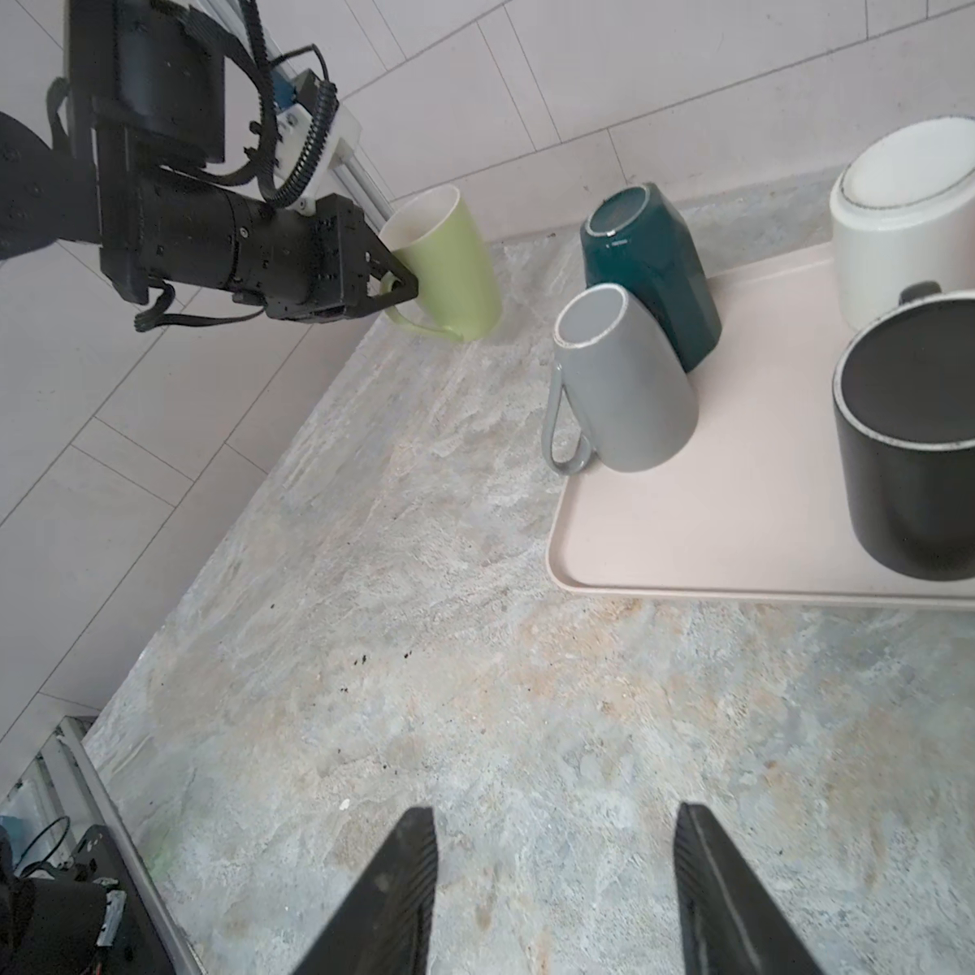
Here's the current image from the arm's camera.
Q: Quick check: fingertips to the handle at pixel (577, 461), along the approach axis, how far? Give it in cm. Use a full sentence.
A: Measured along the approach axis, the fingertips are short of the handle at pixel (577, 461) by 33.7 cm.
Q: To aim straight at the teal mug, how far up or down in the end effector's frame should the gripper travel? Give it in cm. Use a full sentence.
A: The up/down offset of the teal mug from the tool axis, in the end effector's frame, is 7.6 cm up.
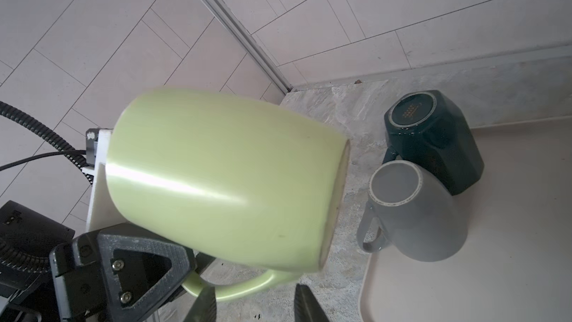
Q: Quick check: fingertips to the mug at pixel (411, 203), along the approach axis, how far? Give it in cm. Use a full sentence.
A: Measured along the approach axis, the fingertips are short of the mug at pixel (411, 203) by 12.7 cm.
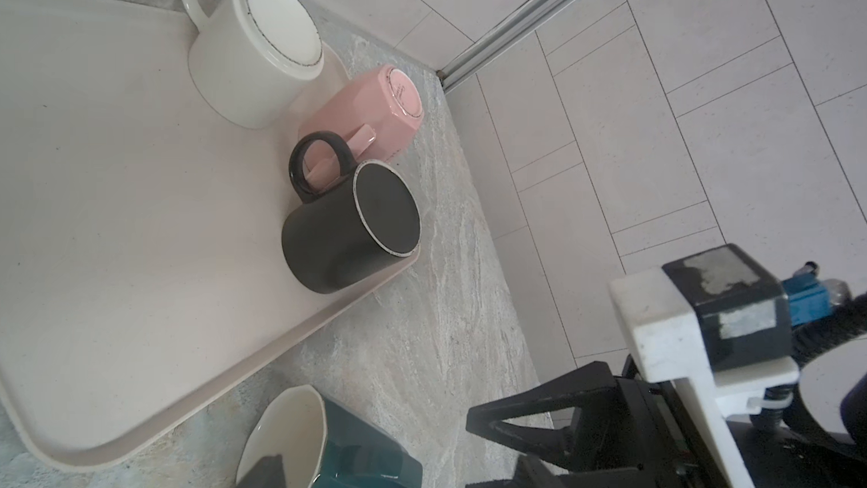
Q: Quick check: fingertips to the black mug at pixel (354, 228), along the approach axis, how far? Give it in cm. Use a full sentence.
A: Measured along the approach axis, the fingertips are short of the black mug at pixel (354, 228) by 19.7 cm.
